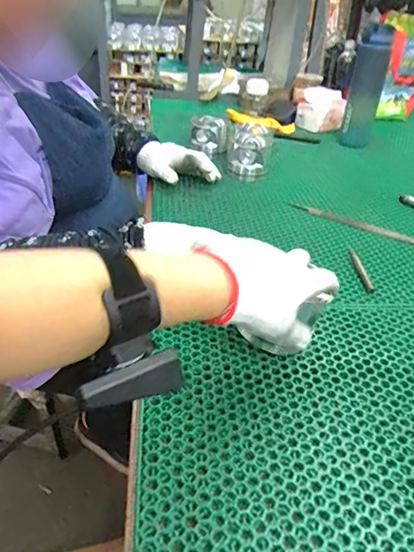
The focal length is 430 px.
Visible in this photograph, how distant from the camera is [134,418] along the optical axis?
411 millimetres

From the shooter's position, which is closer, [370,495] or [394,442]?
[370,495]

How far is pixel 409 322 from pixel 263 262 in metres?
0.257

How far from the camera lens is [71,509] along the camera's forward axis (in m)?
1.047

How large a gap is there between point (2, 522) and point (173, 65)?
5.512 feet

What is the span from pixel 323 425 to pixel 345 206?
1.639ft

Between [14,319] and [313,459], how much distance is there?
281mm

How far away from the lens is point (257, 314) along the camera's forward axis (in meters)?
0.347

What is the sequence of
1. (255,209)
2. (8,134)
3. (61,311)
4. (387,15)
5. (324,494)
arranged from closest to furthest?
1. (61,311)
2. (324,494)
3. (8,134)
4. (255,209)
5. (387,15)

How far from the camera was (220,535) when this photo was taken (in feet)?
1.069

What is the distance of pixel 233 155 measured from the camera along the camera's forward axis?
0.876m

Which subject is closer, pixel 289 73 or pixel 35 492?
pixel 35 492

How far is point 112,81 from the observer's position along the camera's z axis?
2304mm

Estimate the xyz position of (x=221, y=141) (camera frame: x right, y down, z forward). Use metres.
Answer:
(0.033, -0.295, 0.953)

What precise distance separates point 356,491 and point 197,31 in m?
1.311

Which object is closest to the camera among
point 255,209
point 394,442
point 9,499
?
point 394,442

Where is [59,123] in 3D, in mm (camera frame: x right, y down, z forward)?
(-213, -220, 628)

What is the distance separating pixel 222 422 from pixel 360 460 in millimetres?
126

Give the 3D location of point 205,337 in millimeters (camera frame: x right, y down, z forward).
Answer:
(-2, 70, 490)

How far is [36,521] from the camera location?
102.1 centimetres

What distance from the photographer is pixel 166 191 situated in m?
0.812

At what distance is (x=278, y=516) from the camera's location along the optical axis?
33.9cm

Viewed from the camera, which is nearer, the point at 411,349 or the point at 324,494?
the point at 324,494
